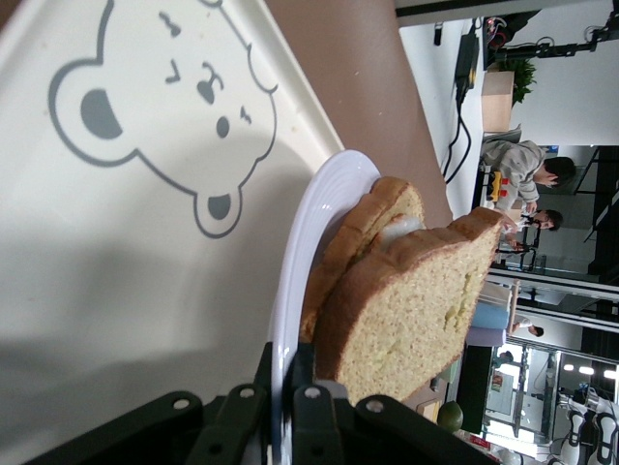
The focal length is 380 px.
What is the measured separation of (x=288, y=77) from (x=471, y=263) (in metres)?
0.153

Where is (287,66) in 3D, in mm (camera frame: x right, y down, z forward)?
(-15, -100, 219)

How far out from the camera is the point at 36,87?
0.370 ft

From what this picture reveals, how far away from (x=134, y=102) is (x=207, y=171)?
0.046 meters

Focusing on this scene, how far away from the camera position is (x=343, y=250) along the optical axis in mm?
193

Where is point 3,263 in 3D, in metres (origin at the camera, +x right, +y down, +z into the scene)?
(-0.092, 0.008, 0.110)

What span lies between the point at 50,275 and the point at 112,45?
0.083 meters

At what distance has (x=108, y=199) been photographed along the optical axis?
0.450 feet

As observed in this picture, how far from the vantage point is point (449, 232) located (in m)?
0.202

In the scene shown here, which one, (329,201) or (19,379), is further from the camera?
(329,201)

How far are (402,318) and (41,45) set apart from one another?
0.173m

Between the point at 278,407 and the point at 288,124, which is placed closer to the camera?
the point at 278,407

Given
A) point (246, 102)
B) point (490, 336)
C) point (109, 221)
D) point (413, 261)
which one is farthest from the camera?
point (490, 336)

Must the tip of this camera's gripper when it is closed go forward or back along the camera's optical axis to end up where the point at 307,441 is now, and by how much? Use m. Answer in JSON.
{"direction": "back", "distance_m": 0.075}

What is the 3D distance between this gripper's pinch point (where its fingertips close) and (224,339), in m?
0.055

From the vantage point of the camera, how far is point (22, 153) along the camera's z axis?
11.1 centimetres

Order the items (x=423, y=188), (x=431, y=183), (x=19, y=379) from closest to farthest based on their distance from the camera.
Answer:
(x=19, y=379)
(x=423, y=188)
(x=431, y=183)

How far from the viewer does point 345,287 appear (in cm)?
16.3

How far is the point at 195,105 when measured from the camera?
0.169 metres

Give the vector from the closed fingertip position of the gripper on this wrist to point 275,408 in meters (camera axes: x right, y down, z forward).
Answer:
(-0.002, -0.004, -0.038)

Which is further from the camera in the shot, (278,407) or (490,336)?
(490,336)

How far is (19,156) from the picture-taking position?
11.1cm

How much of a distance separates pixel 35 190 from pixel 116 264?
0.039m

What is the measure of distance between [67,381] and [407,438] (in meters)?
0.116

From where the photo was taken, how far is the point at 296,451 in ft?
0.282

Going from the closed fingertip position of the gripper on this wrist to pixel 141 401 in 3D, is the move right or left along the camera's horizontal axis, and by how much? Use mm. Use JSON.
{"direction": "left", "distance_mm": 63}

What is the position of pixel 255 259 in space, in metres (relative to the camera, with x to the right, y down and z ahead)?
(-0.034, 0.013, 0.222)
